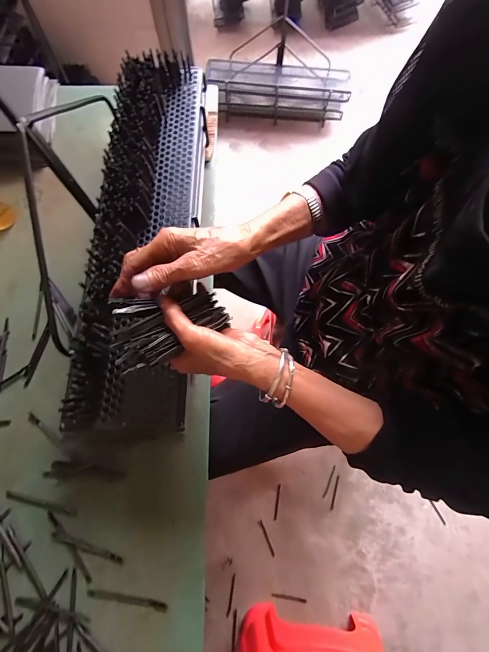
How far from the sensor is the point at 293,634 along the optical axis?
73.2 centimetres

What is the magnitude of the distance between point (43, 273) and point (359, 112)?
4.832ft

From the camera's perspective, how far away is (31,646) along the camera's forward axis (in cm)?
36.5

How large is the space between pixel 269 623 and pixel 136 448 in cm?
73.8

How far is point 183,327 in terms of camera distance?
300 millimetres

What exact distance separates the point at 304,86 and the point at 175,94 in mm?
1073

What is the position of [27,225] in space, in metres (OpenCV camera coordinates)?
(-0.396, -0.184, 0.538)

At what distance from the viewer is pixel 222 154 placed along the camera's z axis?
4.600 feet

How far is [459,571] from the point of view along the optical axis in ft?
2.977

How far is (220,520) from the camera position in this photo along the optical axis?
89.8 cm

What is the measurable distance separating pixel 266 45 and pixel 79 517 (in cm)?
171.2

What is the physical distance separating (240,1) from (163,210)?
203.9 centimetres

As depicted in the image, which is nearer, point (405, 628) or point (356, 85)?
point (405, 628)

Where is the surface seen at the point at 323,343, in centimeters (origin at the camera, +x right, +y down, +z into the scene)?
(11.6, 2.6, 43.3)

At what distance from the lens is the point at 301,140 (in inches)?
54.70

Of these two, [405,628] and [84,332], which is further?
[405,628]

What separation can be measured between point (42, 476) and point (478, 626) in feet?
4.040

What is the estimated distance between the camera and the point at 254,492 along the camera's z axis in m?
0.927

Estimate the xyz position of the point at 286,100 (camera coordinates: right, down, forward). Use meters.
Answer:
(0.188, -1.003, 1.311)

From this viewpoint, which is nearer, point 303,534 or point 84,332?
point 84,332

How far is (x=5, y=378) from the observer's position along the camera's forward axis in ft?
1.492

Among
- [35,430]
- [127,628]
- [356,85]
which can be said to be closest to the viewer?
[127,628]

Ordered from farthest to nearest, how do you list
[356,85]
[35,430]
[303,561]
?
[356,85] > [303,561] > [35,430]
